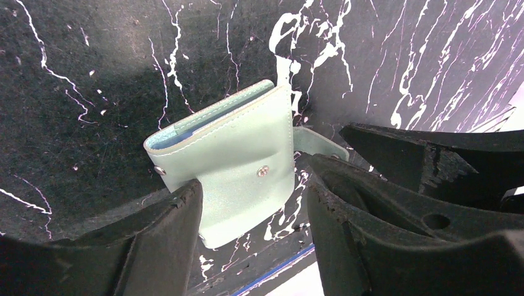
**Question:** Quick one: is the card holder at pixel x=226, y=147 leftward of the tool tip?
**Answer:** Yep.

